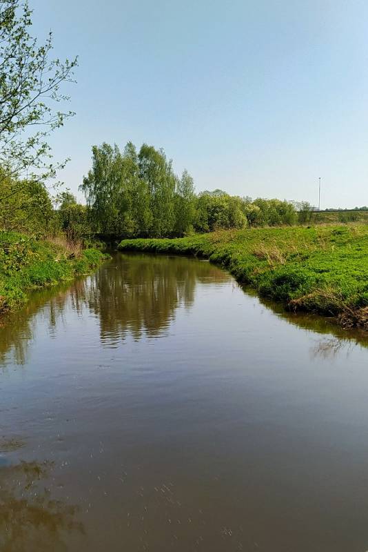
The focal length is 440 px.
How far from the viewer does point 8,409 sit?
24.0ft

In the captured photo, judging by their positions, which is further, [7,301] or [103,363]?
[7,301]

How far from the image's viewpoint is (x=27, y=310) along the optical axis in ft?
53.7

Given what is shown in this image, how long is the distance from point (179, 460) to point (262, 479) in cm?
109

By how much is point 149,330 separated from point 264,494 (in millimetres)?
8352

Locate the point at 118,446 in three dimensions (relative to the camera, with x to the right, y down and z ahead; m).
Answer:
(-0.91, 2.38, 6.07)

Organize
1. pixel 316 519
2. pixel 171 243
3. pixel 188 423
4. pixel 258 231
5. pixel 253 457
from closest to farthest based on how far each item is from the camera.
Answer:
pixel 316 519 < pixel 253 457 < pixel 188 423 < pixel 258 231 < pixel 171 243

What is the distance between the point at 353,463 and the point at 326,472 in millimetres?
439

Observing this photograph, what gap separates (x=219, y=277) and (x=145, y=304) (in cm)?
1072

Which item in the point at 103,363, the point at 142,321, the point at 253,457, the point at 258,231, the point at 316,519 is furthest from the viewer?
the point at 258,231

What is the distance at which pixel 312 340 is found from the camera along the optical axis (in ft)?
38.7

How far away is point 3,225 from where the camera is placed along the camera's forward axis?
28.1 ft

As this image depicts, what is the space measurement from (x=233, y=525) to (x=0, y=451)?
3.34 m

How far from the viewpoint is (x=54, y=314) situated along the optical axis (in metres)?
15.7

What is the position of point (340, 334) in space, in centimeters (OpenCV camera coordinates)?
(439, 164, 1224)

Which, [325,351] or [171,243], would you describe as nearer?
[325,351]

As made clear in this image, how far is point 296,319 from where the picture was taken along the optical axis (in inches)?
567

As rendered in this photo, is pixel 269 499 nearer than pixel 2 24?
Yes

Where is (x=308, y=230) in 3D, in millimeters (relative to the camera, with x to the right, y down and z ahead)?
(9751, -3538, 34156)

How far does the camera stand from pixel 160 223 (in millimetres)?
68312

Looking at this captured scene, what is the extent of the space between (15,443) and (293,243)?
2476 cm

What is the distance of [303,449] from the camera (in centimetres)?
598

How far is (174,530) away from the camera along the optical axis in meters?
4.42
